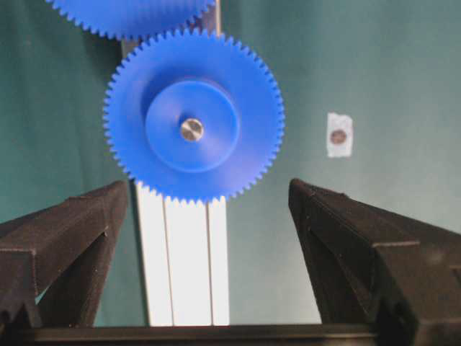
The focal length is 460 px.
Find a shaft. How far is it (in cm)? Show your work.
Location: (191, 130)
Edges: (181, 129), (203, 129)
Apparent span = 203 − 181 = 22 px
Actual span ≈ 1.2 cm
Distance = focal length × actual span ÷ apparent span = 460 × 1.2 ÷ 22 = 25.1 cm
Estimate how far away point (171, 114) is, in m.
0.246
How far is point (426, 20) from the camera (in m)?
0.307
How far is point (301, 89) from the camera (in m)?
0.326
